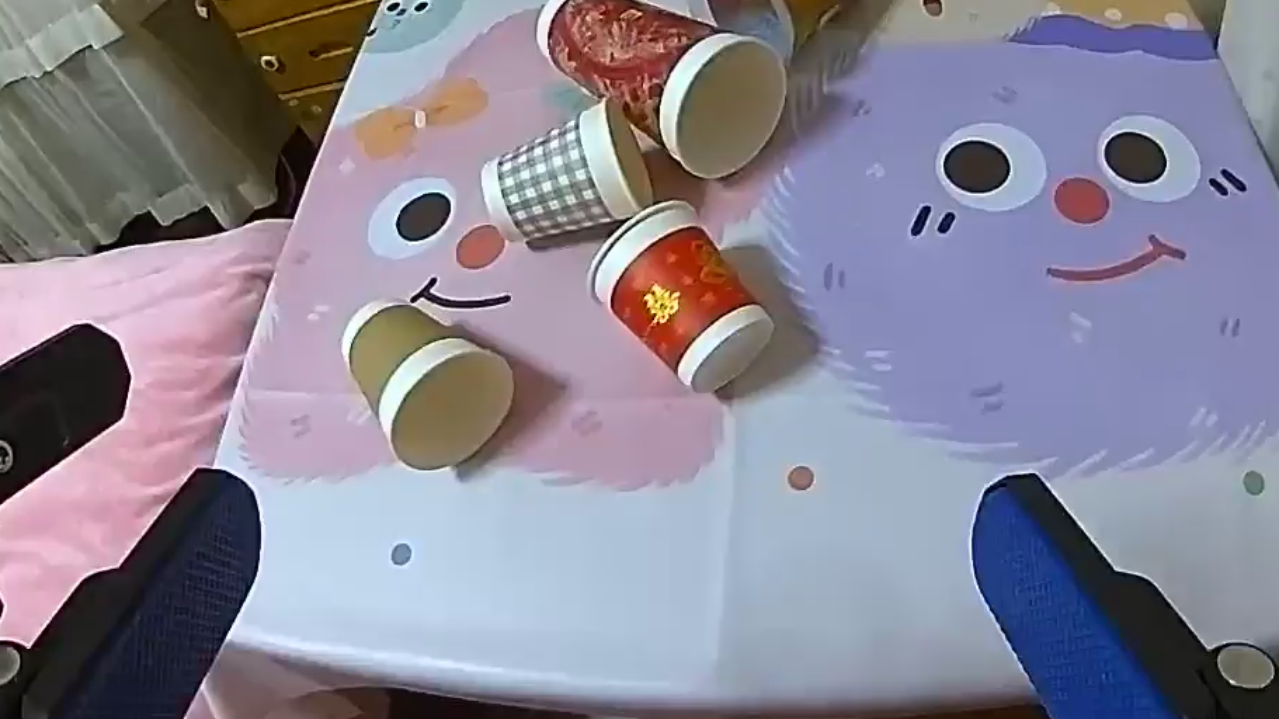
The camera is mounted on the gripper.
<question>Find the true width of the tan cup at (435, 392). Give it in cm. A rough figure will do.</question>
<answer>about 8 cm</answer>
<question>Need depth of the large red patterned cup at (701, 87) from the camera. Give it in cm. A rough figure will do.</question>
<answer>about 60 cm</answer>
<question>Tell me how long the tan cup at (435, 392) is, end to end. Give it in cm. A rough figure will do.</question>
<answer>about 12 cm</answer>
